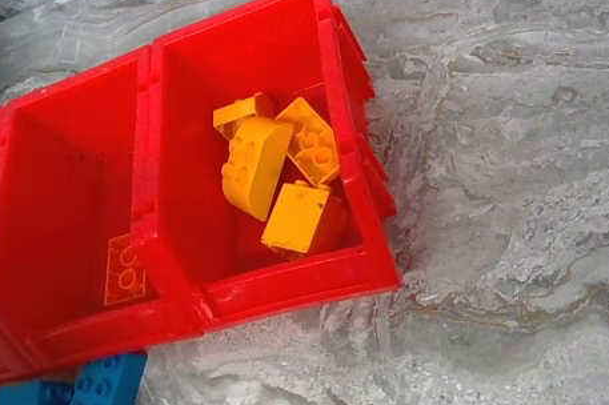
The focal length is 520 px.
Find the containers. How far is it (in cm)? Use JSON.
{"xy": [280, 288], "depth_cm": 27.7}
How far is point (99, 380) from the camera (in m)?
0.318
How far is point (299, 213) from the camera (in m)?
0.296
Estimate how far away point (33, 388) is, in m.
0.320
